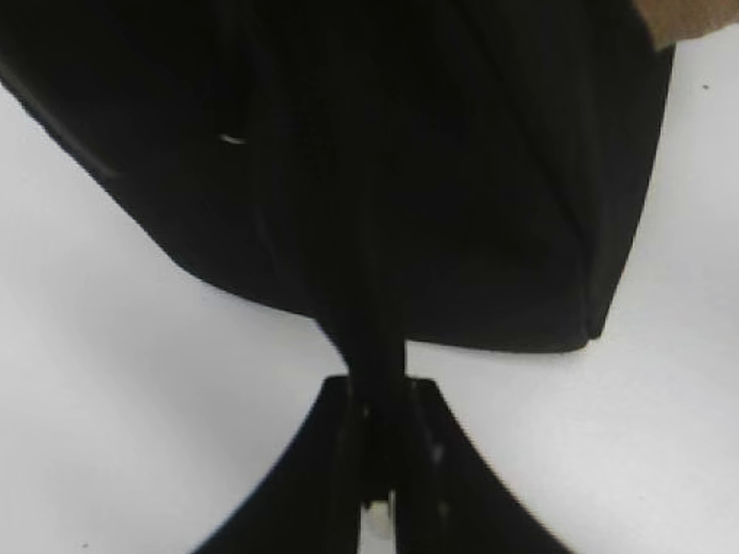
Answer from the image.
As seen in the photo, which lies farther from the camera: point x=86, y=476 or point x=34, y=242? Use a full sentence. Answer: Between point x=86, y=476 and point x=34, y=242, the more distant from the lens is point x=34, y=242.
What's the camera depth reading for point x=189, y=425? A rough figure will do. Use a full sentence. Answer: The distance from the camera to point x=189, y=425 is 24 cm.
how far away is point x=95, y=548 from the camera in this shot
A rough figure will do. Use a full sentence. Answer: The camera is separated from point x=95, y=548 by 23 cm.
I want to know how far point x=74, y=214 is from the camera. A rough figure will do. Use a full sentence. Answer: The distance between the lens and point x=74, y=214 is 28 cm.
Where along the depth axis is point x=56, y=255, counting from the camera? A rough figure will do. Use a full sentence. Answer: Measured from the camera, point x=56, y=255 is 28 cm away.
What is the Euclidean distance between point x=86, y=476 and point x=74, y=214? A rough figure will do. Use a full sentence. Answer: Point x=86, y=476 and point x=74, y=214 sit about 10 cm from each other.
